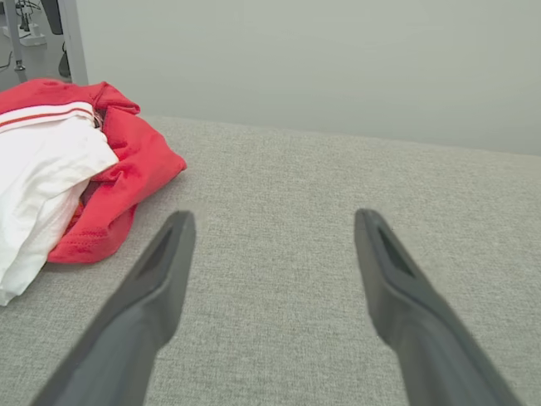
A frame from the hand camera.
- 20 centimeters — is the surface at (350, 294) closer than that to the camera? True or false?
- false
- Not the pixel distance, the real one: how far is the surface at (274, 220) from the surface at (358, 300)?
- roughly 8.7 centimeters
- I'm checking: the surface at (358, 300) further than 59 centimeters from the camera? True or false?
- false
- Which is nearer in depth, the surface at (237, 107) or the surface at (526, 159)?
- the surface at (526, 159)
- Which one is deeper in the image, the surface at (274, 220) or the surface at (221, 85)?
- the surface at (221, 85)
